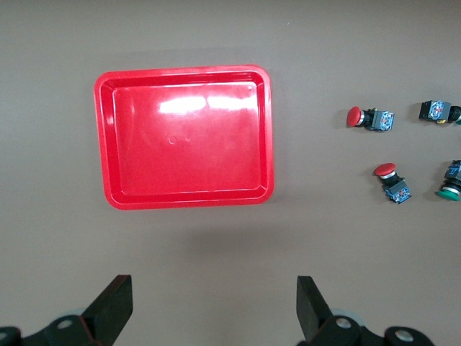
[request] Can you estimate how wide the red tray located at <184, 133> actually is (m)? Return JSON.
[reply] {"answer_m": 0.33}
